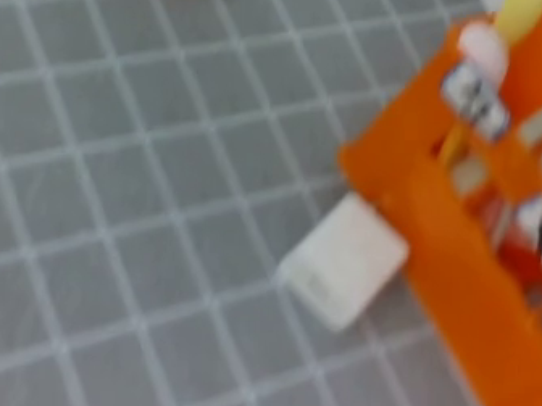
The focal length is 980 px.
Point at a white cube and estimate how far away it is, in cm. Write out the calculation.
Pixel: (346, 261)
Endpoints: (305, 304), (385, 222)
Size in the image = √((385 - 305)² + (304 - 222)²) = 115 px
Actual size ≈ 6.1 cm
Distance from the camera = focal length × actual size / size in the image = 980 × 6.1 / 115 = 52.0 cm
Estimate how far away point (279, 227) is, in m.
0.531
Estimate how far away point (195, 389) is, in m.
0.469
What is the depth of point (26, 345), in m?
0.450
